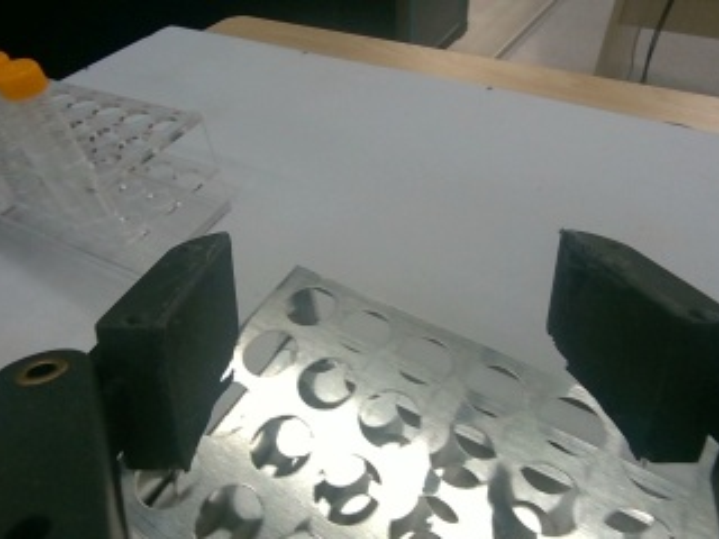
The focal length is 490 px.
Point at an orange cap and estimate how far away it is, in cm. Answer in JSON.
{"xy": [21, 81], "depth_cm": 22.4}
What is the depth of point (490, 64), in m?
0.506
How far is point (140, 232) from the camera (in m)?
0.276
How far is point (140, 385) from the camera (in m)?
0.070
